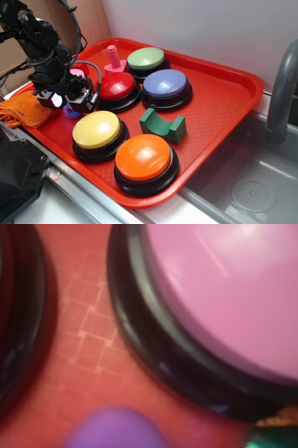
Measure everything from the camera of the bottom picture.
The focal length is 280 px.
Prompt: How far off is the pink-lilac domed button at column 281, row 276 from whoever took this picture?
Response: Around 0.049 m.

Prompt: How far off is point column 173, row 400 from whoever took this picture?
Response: Around 0.076 m.

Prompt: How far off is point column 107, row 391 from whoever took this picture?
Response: Around 0.076 m.

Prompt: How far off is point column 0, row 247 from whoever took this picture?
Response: Around 0.060 m.

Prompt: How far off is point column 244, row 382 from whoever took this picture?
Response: Around 0.053 m.

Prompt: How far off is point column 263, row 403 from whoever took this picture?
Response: Around 0.058 m.

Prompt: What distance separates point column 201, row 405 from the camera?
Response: Around 0.067 m.

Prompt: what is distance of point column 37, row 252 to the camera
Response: Around 0.073 m.

